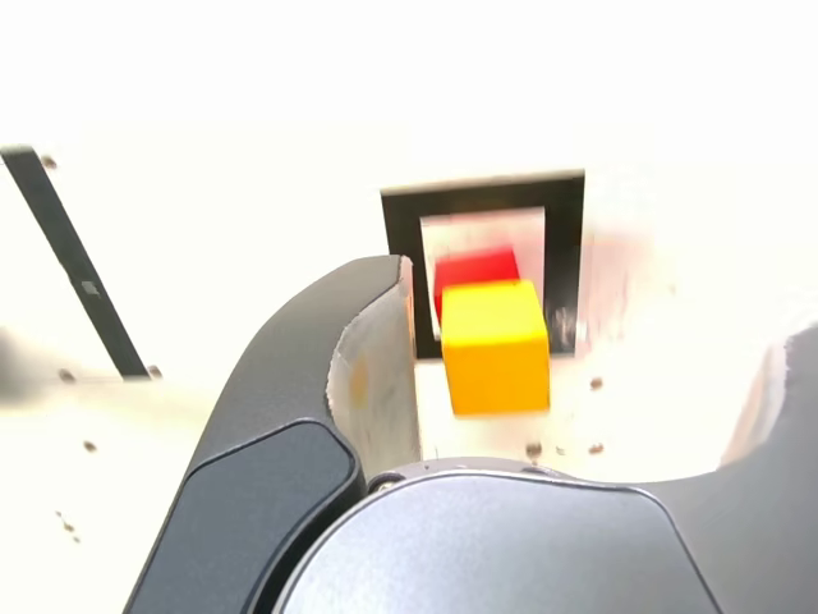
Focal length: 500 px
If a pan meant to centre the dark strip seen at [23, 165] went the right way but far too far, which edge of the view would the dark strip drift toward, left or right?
right
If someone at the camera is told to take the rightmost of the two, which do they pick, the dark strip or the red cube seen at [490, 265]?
the red cube
